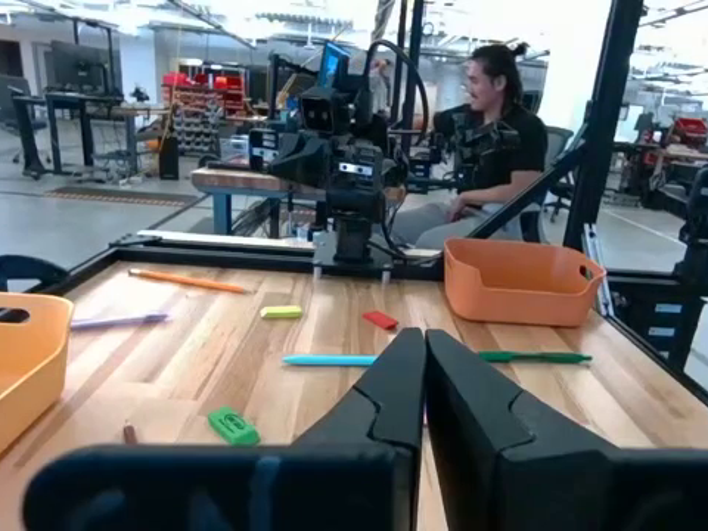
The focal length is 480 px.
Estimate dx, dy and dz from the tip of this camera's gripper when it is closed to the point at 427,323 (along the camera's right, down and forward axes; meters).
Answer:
(0.075, 0.054, 0.490)

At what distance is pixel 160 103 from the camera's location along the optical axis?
4.949 metres

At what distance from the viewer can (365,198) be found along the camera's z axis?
713 millimetres

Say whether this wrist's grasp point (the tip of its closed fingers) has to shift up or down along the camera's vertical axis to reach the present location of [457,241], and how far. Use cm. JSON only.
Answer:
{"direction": "up", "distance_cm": 5.5}

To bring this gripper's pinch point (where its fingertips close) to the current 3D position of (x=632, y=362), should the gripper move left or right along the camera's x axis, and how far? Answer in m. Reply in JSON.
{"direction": "right", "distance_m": 0.303}

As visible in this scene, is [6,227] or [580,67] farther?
[580,67]

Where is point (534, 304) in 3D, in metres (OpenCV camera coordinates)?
(0.230, 0.050, 0.590)

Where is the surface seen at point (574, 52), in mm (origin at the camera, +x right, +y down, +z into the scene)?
(1989, -1922, 4164)

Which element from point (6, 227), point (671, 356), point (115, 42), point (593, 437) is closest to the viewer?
point (593, 437)

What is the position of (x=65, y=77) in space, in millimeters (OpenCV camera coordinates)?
(-2706, -1771, 4680)

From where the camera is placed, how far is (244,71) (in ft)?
15.707

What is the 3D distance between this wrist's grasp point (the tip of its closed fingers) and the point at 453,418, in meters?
0.033

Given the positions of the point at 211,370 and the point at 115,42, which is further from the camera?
the point at 115,42

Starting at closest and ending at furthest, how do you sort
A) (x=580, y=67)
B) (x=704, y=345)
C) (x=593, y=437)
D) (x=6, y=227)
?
1. (x=593, y=437)
2. (x=704, y=345)
3. (x=6, y=227)
4. (x=580, y=67)

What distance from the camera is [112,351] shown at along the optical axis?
49.3 centimetres

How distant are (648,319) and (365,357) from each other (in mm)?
541

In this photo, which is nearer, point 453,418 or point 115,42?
point 453,418

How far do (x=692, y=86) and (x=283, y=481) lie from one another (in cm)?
528.2

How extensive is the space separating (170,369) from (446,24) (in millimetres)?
4259

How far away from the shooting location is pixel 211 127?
16.459 feet

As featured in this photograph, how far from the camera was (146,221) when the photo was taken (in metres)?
3.986

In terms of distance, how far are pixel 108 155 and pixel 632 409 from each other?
5.631 metres

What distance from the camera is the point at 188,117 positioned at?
498.7 centimetres

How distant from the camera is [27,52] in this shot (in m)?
4.792

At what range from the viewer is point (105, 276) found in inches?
27.27

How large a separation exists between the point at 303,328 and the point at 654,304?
584 millimetres

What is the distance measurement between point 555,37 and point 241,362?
4.623 m
